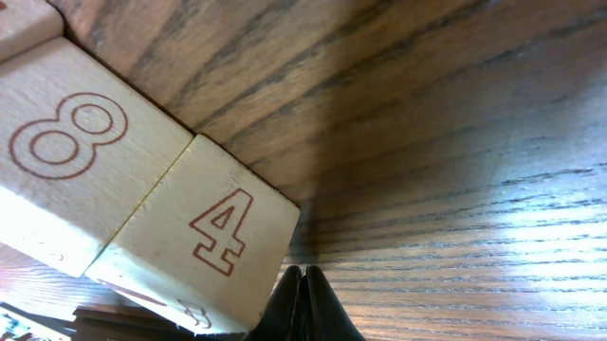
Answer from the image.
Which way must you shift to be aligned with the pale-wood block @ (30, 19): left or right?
Pretty sure it's left.

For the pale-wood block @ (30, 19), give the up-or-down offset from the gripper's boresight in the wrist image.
73 mm up in the wrist view.

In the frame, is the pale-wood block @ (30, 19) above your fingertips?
Yes.

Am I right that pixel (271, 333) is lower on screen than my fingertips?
Yes.

